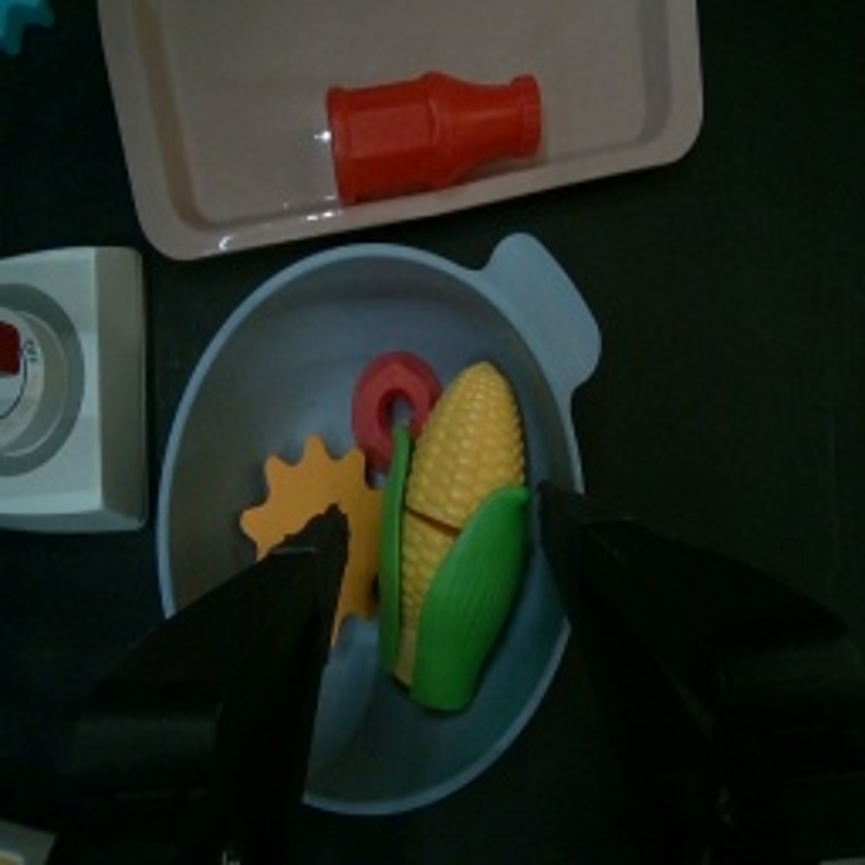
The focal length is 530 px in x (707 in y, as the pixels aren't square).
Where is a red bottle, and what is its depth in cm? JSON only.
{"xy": [440, 130], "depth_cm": 19.3}
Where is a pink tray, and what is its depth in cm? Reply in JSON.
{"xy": [204, 187], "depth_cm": 20.9}
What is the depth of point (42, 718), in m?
0.200
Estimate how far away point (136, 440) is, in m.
0.194
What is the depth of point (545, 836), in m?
0.211
